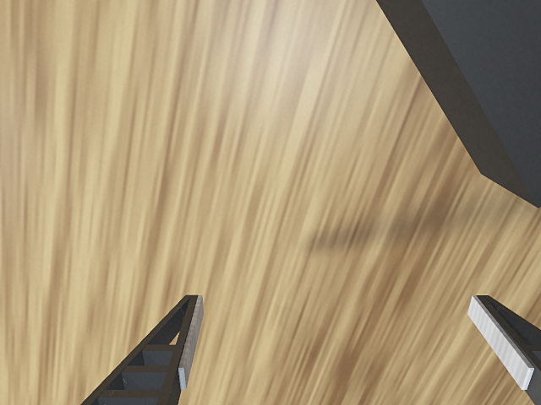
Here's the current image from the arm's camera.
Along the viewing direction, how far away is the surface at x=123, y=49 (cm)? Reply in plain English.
It's about 10.8 centimeters away.

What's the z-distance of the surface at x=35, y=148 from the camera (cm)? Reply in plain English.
I'd say 11.8 centimeters.

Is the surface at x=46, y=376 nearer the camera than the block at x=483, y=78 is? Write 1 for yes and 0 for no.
0

